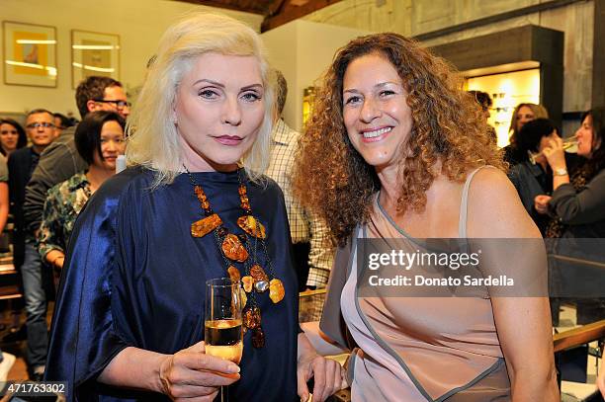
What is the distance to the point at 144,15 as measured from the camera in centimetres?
908

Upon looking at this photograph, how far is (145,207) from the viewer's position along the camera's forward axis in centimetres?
124

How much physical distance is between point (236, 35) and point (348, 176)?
1.95ft

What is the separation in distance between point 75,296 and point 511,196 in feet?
3.44

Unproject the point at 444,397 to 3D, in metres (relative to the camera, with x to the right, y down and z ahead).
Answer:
(0.35, 0.49, 1.26)

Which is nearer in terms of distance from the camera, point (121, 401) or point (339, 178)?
point (121, 401)

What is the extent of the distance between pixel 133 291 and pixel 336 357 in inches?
28.3

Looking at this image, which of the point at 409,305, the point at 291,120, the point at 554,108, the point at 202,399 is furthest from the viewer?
the point at 291,120

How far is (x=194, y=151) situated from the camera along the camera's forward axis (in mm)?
1337

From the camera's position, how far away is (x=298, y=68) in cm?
759

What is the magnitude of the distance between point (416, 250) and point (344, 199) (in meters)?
0.32

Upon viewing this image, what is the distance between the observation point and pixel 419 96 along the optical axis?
1.40 metres

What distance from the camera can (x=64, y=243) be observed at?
114 inches

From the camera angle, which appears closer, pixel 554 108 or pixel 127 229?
pixel 127 229

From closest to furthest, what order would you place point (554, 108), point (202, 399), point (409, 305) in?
1. point (202, 399)
2. point (409, 305)
3. point (554, 108)

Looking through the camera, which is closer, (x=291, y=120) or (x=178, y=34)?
(x=178, y=34)

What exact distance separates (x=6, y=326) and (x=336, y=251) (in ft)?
14.5

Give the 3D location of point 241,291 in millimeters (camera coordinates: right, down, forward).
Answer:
(-131, 196, 1098)

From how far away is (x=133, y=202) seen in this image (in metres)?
1.23

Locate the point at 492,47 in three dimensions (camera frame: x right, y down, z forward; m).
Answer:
(2.36, -1.90, 6.31)

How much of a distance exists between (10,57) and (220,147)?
8165mm

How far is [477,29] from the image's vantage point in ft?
23.5

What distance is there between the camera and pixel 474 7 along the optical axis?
23.4 ft
